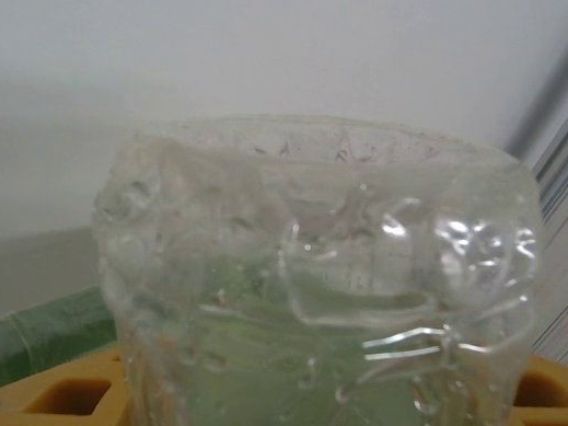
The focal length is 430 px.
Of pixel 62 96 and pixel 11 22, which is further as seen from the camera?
pixel 62 96

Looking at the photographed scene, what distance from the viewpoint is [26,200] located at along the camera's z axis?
292mm

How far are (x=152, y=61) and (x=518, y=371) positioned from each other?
27.3cm

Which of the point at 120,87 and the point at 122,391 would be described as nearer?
the point at 122,391

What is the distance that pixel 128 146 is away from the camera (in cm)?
30.6

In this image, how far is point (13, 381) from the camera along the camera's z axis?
0.539ft

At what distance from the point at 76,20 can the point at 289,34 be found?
5.85 inches

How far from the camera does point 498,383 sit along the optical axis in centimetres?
6.7

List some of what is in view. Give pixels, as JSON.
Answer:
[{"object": "clear crushed bottle", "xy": [322, 296]}]

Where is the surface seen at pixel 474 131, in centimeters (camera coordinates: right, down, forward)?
(26.4, -11.2, 57.7)

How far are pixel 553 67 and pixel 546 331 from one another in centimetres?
40.0

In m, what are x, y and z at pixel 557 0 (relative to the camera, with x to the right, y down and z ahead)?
(0.332, -0.257, 0.492)

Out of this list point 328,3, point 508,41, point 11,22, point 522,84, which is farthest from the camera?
point 522,84

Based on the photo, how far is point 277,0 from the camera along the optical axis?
0.30 metres

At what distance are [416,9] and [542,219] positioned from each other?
43.4 centimetres

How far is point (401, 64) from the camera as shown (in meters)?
0.41

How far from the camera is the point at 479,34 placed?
44.9 centimetres

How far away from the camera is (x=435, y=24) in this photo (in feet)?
1.31
